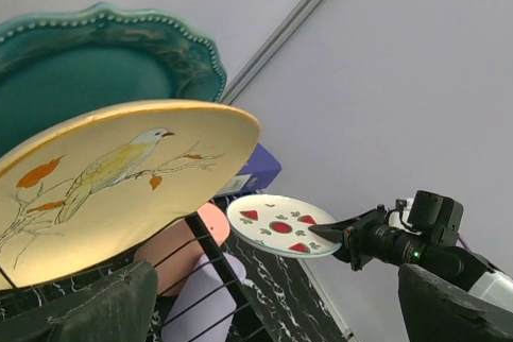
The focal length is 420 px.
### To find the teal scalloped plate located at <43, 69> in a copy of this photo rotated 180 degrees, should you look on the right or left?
Right

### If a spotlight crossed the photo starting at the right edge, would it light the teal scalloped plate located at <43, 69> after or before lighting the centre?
After

